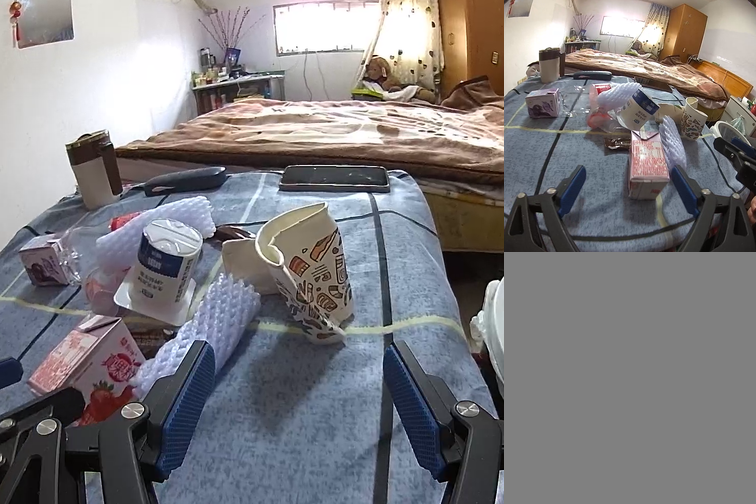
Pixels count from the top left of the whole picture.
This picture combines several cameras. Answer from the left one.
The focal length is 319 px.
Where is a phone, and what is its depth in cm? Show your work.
Location: (335, 178)
Endpoints: (281, 178), (388, 179)
Size in pixels = sqrt((388 - 281)^2 + (179 - 178)^2) = 107 px
Actual size: about 16.0 cm
Depth = focal length * actual size / size in pixels = 319 * 16.0 / 107 = 47.7 cm
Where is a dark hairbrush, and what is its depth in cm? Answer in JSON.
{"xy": [185, 181], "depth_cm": 47.5}
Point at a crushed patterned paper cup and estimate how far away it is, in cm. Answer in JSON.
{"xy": [309, 277], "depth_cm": 20.6}
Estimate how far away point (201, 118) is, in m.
1.35
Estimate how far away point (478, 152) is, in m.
0.79
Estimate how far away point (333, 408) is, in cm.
16.7
